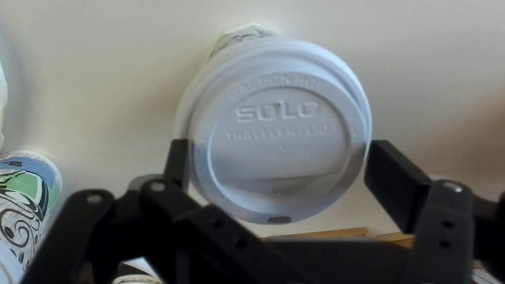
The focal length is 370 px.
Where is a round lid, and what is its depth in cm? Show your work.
Location: (279, 135)
Edge pixels: (193, 78), (354, 181)
Size in pixels = sqrt((354 - 193)^2 + (181 - 78)^2) = 191 px
True size: about 8.7 cm
Distance from the camera = focal length * true size / size in pixels = 370 * 8.7 / 191 = 16.9 cm
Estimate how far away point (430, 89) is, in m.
0.298
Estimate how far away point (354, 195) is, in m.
0.344
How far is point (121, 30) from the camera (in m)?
0.279
